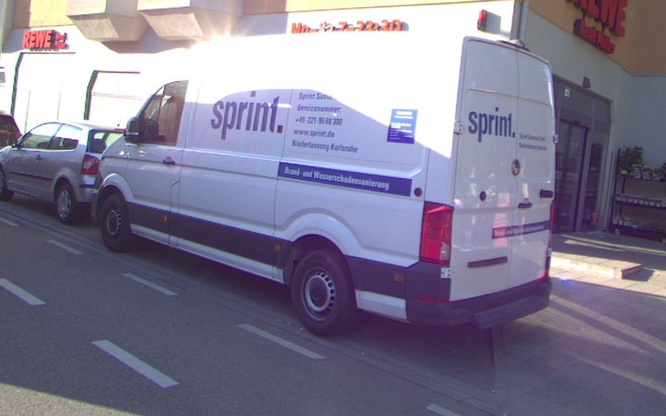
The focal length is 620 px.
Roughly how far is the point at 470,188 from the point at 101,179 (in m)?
5.33

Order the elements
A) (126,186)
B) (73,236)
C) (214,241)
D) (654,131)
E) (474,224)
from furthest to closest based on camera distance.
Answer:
(654,131) → (73,236) → (126,186) → (214,241) → (474,224)

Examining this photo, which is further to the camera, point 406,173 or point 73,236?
point 73,236

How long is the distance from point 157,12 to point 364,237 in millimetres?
11170

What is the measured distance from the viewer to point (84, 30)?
17.1 metres

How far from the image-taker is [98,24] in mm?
16359

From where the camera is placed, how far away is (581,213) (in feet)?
42.4

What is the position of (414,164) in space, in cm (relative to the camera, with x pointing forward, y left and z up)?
(470, -63, 32)

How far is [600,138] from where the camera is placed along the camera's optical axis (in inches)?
580

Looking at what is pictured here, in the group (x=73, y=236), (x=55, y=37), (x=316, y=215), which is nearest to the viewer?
(x=316, y=215)

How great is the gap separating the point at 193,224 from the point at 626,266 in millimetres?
6088

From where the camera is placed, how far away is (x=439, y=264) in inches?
178

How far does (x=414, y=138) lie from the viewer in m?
4.74

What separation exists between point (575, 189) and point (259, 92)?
9136 mm

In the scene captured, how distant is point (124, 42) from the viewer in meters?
16.8

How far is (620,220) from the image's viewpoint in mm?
13755

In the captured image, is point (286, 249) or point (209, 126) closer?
point (286, 249)

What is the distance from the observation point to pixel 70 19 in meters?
17.0

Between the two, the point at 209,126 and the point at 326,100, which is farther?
the point at 209,126

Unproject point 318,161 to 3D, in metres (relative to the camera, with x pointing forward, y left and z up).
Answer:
(5.37, 0.12, 0.39)

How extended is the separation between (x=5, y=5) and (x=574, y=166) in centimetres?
1225

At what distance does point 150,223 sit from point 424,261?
150 inches

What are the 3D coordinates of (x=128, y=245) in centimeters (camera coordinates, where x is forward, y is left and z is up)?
(770, 244, -42)
